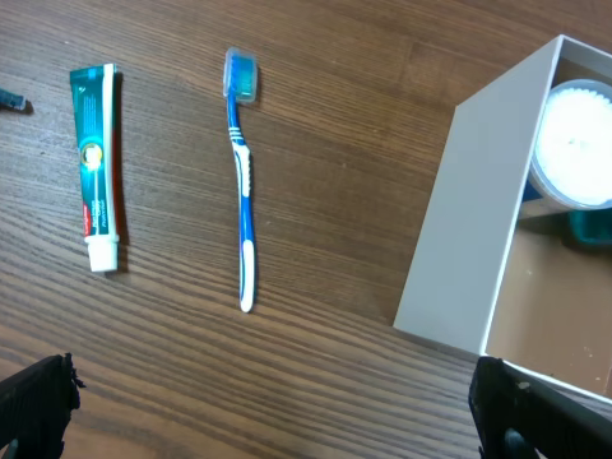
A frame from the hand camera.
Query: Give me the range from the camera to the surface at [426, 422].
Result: 306 millimeters
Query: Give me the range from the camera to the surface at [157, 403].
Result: 270 millimeters
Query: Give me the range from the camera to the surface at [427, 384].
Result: 309 millimeters
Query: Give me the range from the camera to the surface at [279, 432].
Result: 284 millimeters
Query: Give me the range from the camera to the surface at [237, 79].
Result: 297 millimeters
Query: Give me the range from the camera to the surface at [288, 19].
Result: 320 millimeters
